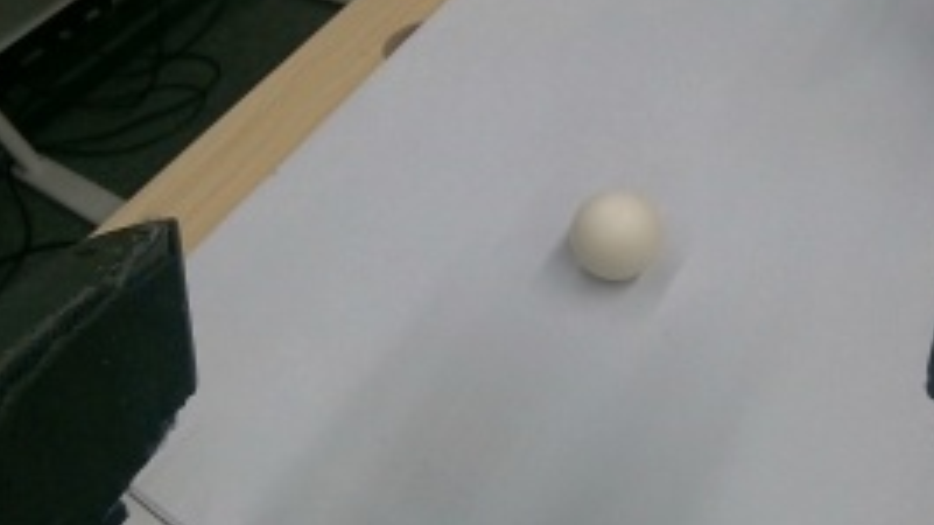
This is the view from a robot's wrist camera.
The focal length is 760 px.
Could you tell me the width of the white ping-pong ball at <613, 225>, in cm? 4.0 cm.
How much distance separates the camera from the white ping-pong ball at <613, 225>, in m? 0.330 m.
